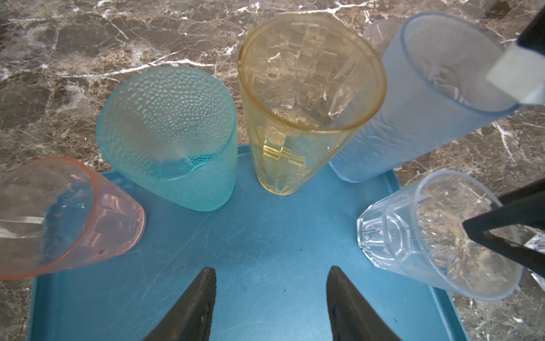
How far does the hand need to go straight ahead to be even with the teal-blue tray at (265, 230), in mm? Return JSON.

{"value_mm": 98}

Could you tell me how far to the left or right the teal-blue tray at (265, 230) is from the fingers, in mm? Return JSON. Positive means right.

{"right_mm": -3}

